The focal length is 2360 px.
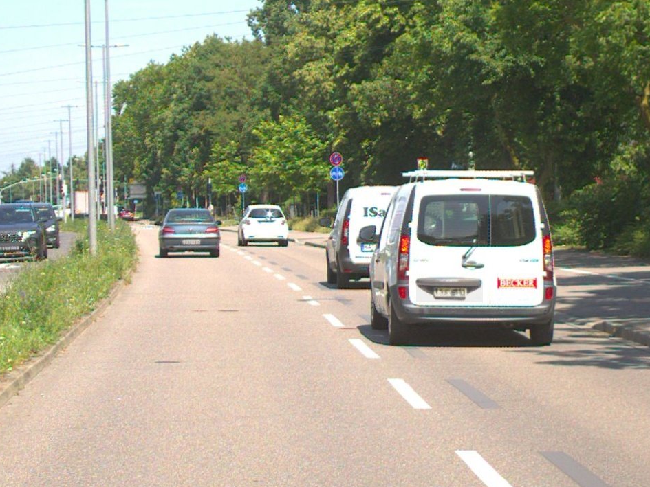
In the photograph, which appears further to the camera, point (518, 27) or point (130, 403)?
point (518, 27)

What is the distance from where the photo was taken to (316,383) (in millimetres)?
19815

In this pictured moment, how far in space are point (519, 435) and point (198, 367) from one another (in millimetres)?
6746

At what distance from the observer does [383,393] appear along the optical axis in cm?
1874

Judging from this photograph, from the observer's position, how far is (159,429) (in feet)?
51.7

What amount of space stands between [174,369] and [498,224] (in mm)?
4340

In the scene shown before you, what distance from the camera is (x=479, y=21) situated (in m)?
62.7

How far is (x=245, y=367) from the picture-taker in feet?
71.5

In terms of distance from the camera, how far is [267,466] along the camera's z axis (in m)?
13.6

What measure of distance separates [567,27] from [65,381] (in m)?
35.9

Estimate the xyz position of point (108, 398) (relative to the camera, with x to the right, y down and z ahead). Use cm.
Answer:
(-170, 120, 1839)

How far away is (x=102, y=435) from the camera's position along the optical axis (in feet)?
50.5

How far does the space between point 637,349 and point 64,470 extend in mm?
12289

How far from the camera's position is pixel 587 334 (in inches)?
1083

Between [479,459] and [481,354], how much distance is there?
994 centimetres

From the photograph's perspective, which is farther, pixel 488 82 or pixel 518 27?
pixel 488 82

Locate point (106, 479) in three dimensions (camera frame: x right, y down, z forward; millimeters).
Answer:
(-1202, 1289, 12967)

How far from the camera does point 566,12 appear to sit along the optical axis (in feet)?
183

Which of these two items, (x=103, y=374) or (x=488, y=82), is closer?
(x=103, y=374)

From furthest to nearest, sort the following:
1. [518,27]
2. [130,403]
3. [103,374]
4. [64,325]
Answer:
[518,27] → [64,325] → [103,374] → [130,403]

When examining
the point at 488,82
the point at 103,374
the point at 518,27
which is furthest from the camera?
the point at 488,82

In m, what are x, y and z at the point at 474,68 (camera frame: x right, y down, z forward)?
(4.25, -4.96, 67.08)

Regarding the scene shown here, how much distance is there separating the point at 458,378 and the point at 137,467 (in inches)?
284
